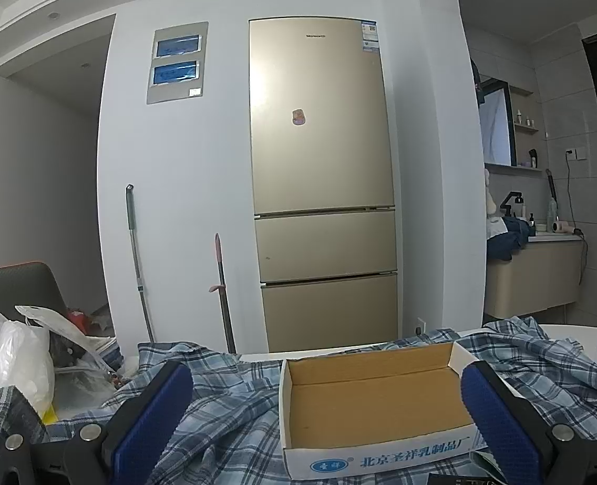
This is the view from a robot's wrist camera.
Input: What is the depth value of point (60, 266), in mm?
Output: Point (60, 266) sits about 2559 mm away.
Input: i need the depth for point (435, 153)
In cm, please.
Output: Around 129.6 cm.
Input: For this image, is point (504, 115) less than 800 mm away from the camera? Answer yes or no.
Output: no
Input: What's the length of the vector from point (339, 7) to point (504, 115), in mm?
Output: About 1266 mm, straight-line.
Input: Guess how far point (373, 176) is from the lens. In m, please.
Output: I'd say 1.155 m.
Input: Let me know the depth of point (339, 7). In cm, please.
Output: Depth: 157.2 cm.
